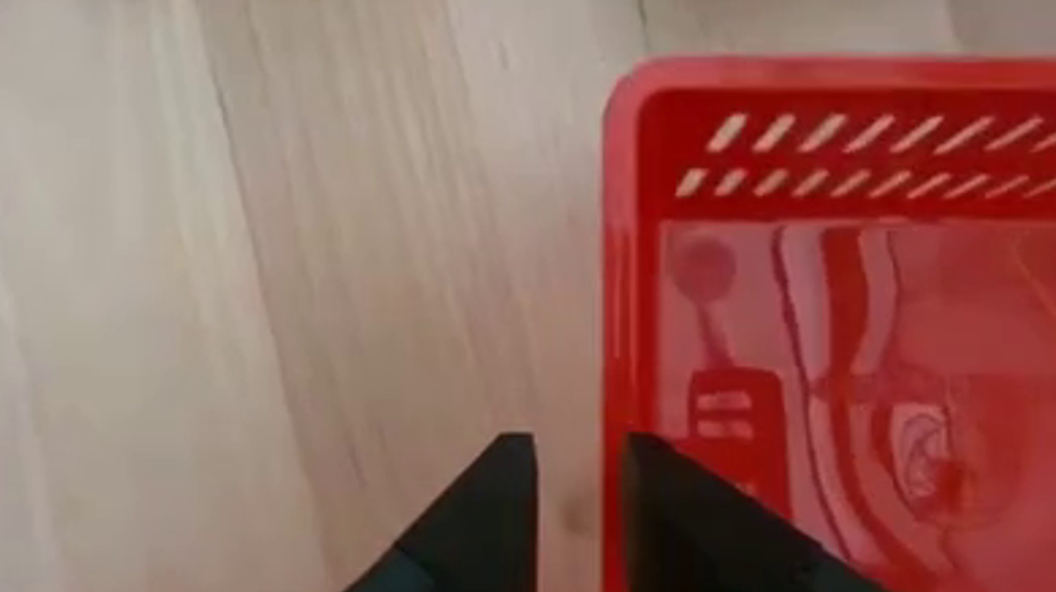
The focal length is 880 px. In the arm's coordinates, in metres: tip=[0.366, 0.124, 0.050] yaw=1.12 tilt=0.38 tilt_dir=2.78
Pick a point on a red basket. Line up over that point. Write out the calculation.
Red basket: pixel (986, 278)
Spot straight below the gripper: (567, 438)
Gap right in the image ≈ 0.078 m
Gap up in the image ≈ 0.031 m
Image right, in the arm's axes = (cos(yaw), sin(yaw)) = (cos(1.12), sin(1.12)) = (0.436, 0.900)
Image up, in the arm's axes = (-sin(yaw), cos(yaw)) = (-0.900, 0.436)
Move = gap right × image right + gap up × image up = 0.078 × (0.436, 0.900) + 0.031 × (-0.900, 0.436) = (0.006, 0.084) m
New position = tip + move = (0.366, 0.124) + (0.006, 0.084) = (0.372, 0.208) m
Distance to move = √(0.006² + 0.084²) = 0.084 m
Already lined up (within 0.02 m)? 0.084 ≥ 0.02, so no
